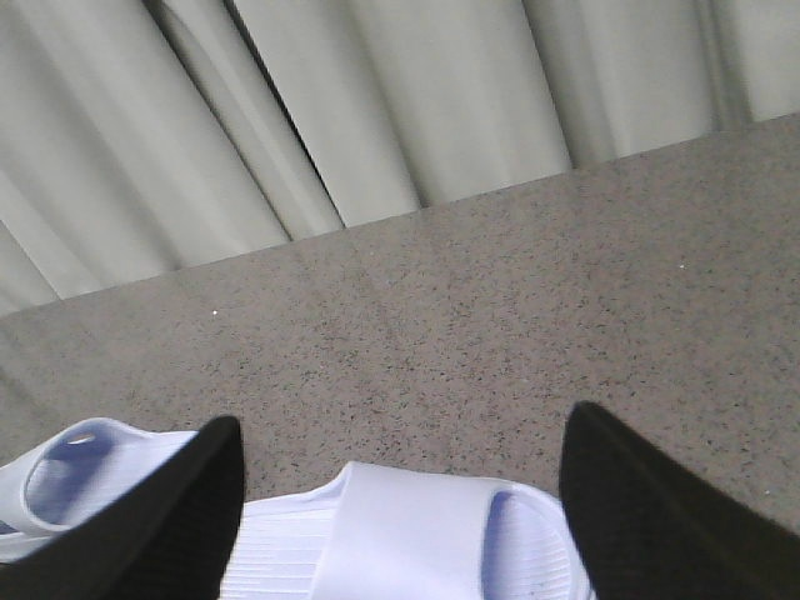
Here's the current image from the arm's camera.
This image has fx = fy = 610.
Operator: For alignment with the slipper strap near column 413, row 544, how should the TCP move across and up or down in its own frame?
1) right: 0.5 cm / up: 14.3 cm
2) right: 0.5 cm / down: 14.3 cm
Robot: 2)
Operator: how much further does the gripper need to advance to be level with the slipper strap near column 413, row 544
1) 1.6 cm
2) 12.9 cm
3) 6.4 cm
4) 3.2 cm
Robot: 2)
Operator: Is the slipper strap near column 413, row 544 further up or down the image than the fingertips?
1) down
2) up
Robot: 1)
